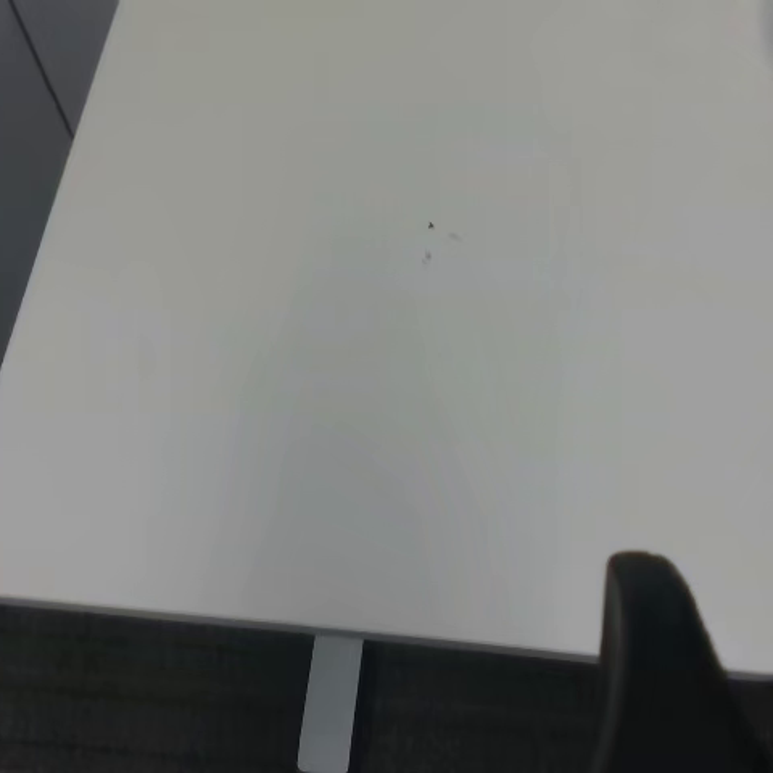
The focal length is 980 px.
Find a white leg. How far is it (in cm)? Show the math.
Pixel: (338, 664)
Edge pixels: (307, 703), (355, 708)
Apparent size = sqrt((355 - 307)^2 + (708 - 703)^2) = 48 px
Physical size: about 6.0 cm
Depth = focal length * physical size / apparent size = 980 * 6.0 / 48 = 122.5 cm
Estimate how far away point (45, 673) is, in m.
1.268
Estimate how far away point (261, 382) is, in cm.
52.4
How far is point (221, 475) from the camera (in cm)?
50.2
